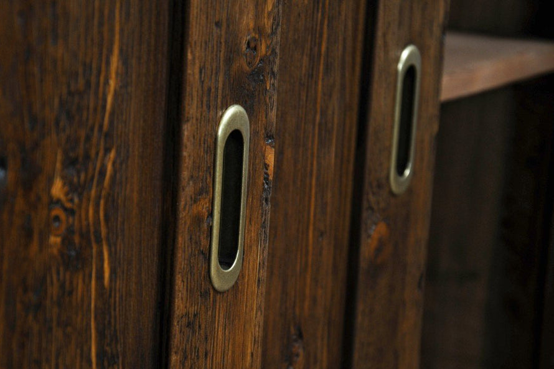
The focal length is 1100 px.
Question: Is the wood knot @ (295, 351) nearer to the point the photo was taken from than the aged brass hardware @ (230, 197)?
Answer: no

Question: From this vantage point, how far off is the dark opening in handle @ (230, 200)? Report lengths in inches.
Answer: Roughly 27.0in.

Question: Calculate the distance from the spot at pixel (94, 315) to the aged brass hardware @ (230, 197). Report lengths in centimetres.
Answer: 12.1cm or so.

